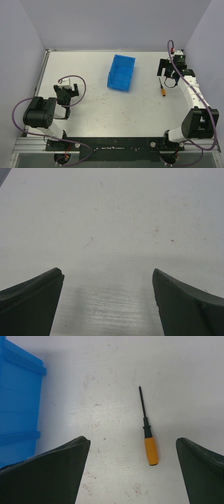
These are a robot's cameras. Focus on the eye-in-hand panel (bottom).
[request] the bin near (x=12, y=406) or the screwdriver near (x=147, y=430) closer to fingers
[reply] The screwdriver
